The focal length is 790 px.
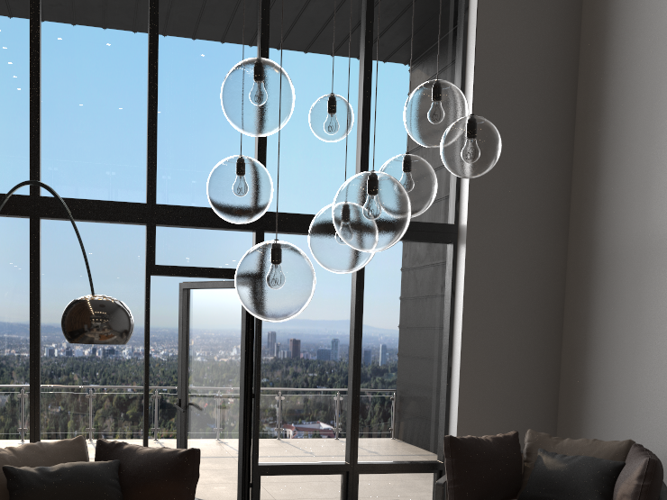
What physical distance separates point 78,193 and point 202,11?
67.7 inches

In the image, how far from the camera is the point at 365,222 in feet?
7.69

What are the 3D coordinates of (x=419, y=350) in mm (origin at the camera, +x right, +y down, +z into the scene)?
(748, 869, 6839)

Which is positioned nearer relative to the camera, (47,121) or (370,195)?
(370,195)

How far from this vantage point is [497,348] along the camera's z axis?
266 inches

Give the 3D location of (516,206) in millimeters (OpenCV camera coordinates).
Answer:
(1533, -346, 6905)

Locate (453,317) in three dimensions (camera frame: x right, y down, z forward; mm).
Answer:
(1034, 580, 6839)

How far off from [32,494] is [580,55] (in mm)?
5633

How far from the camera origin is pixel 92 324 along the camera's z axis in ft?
11.1

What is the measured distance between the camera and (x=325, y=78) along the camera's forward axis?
6802 mm

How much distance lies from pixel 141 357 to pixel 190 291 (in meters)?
0.93

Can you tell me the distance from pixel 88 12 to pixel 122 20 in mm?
247

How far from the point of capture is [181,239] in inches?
250

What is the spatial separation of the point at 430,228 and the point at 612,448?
93.8 inches

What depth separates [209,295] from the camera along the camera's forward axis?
675 centimetres

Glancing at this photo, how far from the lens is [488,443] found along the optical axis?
549cm

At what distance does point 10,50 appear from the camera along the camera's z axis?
20.1 ft

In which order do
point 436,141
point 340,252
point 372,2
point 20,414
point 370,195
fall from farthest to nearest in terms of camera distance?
point 372,2
point 20,414
point 436,141
point 340,252
point 370,195

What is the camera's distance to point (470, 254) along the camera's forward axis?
6.75 m

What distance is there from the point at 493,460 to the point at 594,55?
354cm

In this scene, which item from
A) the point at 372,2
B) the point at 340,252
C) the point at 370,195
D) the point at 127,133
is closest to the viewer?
the point at 370,195

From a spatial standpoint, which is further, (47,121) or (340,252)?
(47,121)
